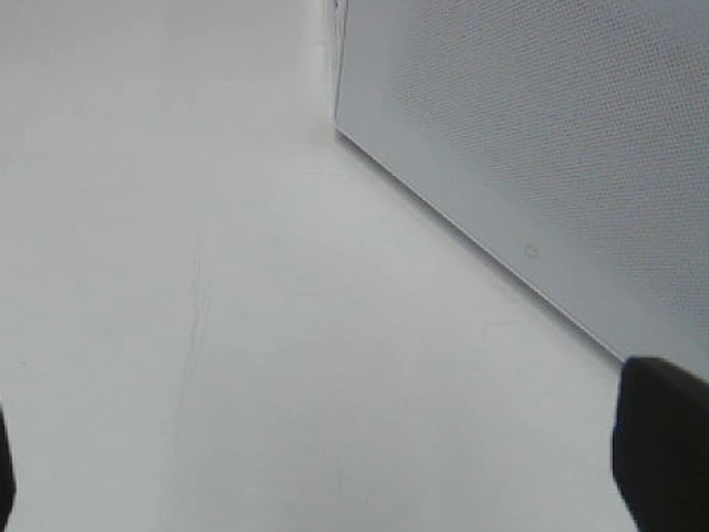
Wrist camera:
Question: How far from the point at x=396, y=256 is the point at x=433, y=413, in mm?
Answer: 112 mm

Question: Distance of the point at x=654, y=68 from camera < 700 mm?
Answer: Yes

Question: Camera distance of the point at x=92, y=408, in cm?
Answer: 39.6 cm

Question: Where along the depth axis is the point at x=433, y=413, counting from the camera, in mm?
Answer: 411 mm

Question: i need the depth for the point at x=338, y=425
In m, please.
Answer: 0.402 m

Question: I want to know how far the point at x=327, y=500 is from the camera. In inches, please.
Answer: 14.7 in

